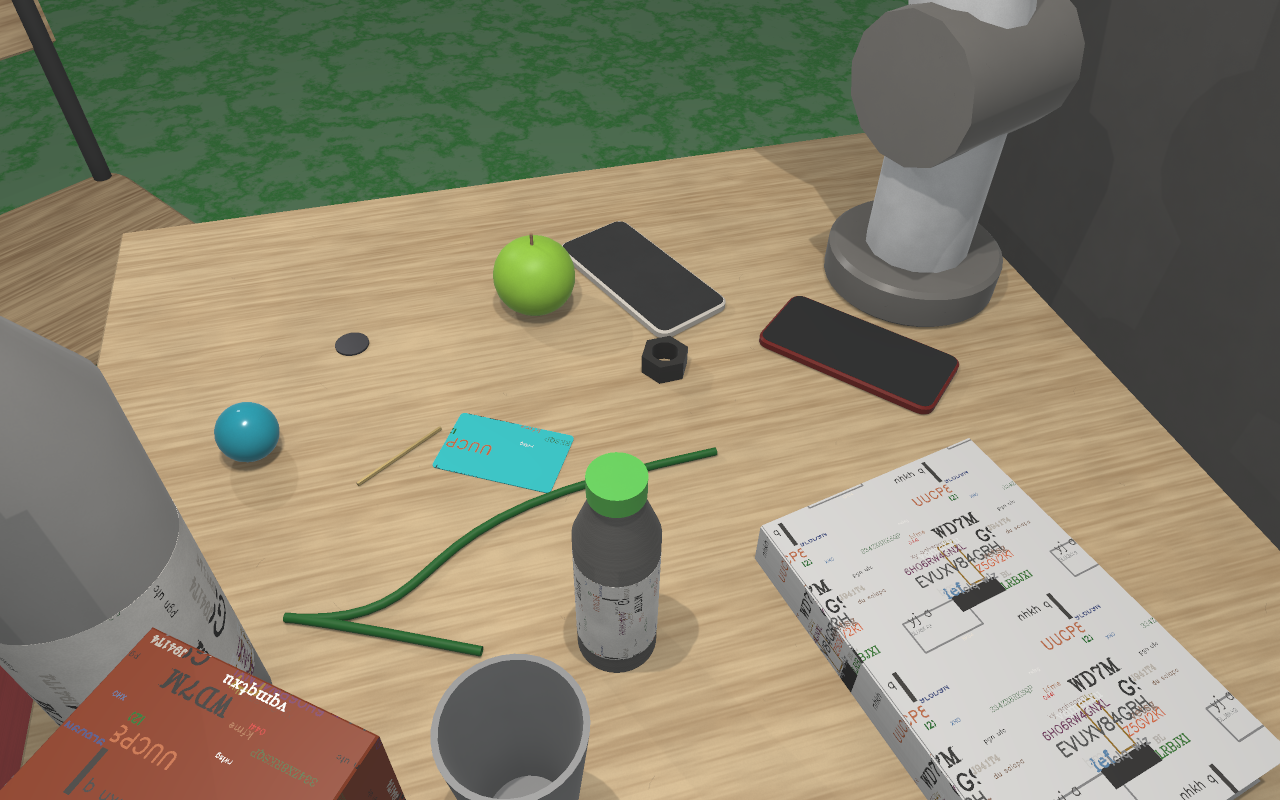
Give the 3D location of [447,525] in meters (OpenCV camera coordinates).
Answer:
(-0.125, 0.081, 0.590)

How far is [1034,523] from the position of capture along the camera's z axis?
1.828ft

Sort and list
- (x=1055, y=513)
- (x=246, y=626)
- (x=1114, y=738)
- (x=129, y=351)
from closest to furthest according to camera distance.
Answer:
(x=1114, y=738)
(x=246, y=626)
(x=1055, y=513)
(x=129, y=351)

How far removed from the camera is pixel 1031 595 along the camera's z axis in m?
0.521

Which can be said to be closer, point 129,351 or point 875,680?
point 875,680

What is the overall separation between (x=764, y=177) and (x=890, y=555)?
1.549ft

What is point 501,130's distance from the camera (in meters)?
2.581

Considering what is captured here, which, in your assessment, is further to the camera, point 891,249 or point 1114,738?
point 891,249

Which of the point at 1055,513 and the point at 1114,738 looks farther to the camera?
the point at 1055,513

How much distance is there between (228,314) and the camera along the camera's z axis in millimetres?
734

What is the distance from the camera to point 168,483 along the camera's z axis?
61.0 cm

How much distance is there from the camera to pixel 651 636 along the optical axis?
511mm

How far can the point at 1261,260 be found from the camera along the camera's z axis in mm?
678

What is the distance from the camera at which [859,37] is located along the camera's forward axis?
306.0cm

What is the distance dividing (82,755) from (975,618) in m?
0.426

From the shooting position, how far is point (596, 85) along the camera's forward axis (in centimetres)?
278.4

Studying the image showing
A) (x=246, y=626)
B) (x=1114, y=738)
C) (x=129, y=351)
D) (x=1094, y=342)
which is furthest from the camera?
(x=1094, y=342)

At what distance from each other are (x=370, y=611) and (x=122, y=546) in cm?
20.2

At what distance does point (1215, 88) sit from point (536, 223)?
553mm

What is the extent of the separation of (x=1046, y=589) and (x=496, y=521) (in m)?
0.334

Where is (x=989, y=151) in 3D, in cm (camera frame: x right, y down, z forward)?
(25.4, -18.0, 66.1)

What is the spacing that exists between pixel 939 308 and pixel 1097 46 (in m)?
0.296

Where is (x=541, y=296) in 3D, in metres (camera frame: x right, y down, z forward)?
(-0.076, -0.080, 0.703)
